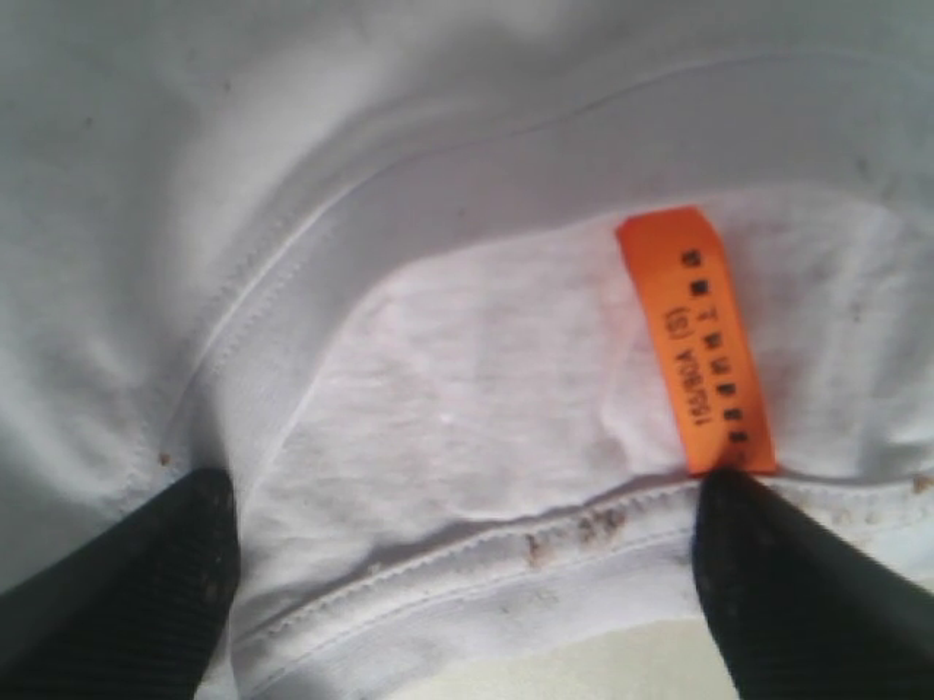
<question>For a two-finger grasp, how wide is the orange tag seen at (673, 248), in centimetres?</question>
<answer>~1.3 cm</answer>
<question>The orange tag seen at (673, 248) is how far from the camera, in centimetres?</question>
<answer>~10.2 cm</answer>
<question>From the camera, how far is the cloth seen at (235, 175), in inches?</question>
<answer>~4.2 in</answer>
